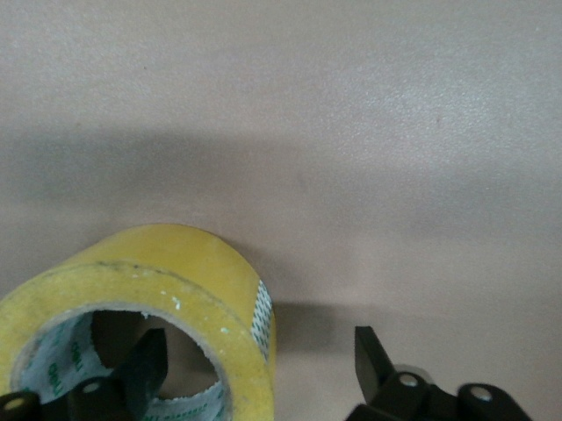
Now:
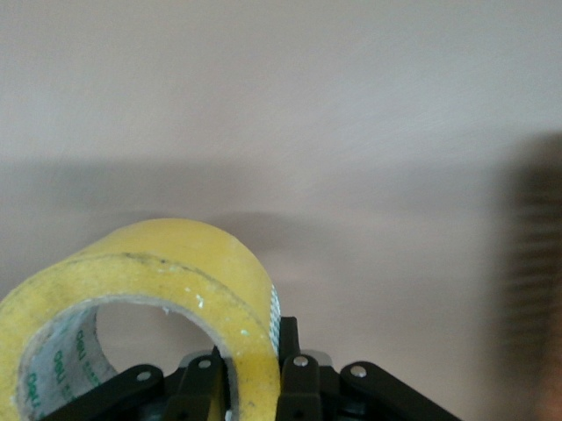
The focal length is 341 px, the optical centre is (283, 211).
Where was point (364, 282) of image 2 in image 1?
[526, 251]
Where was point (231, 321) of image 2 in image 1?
moved
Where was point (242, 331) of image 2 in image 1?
moved
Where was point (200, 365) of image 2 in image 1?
on the gripper
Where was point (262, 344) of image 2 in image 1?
moved
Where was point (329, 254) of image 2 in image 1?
[485, 205]
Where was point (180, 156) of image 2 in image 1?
[296, 35]
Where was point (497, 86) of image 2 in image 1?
out of view
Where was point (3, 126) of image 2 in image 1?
out of view
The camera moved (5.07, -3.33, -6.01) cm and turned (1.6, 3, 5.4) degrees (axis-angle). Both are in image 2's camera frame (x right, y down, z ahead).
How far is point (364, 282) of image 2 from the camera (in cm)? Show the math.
Same point in image 1: (526, 251)
Lens distortion: small
Without the rotation = (526, 251) rotated by (-1.6, -3, -5.4) degrees = (504, 238)
Parallax in x = 504 - 364 = 140 px
Pixels from centre = 504 - 283 = 221 px
Depth = (focal length × move right - pixels from centre × move ahead) / parallax = (341 × 5.07 - 221 × (-6.01)) / 140 = (1728.87 - (-1328.21)) / 140 = 3057.08 / 140 = 21.8 cm
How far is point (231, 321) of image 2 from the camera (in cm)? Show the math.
Same point in image 1: it moved, so can't triangulate
Estimated depth ≈ 11.1 cm
